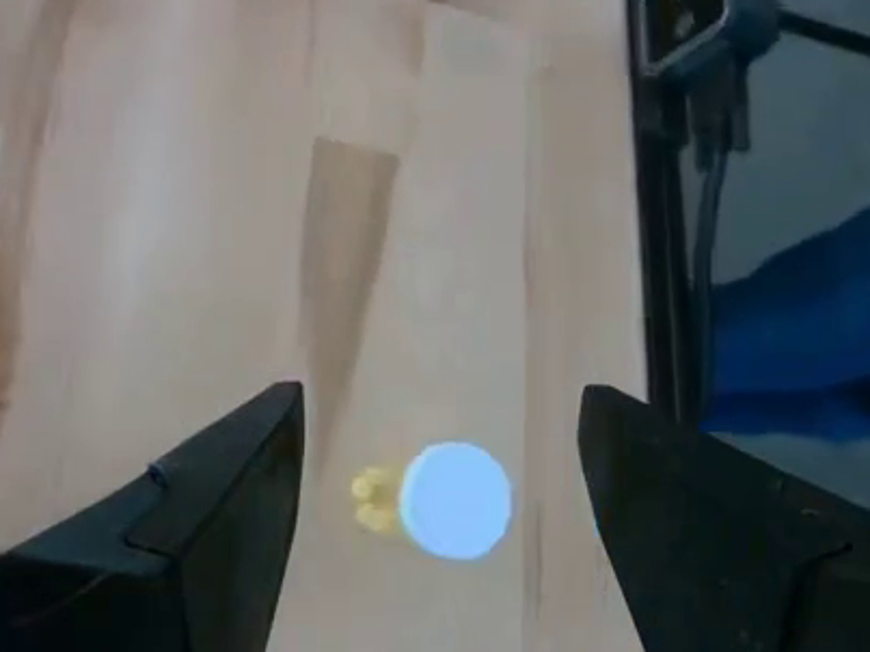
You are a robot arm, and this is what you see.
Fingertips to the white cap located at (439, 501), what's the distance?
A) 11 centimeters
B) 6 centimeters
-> B)
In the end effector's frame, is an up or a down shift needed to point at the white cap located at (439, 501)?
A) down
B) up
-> A)
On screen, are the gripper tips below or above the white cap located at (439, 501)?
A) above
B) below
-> A)
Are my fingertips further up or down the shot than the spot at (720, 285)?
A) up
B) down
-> B)
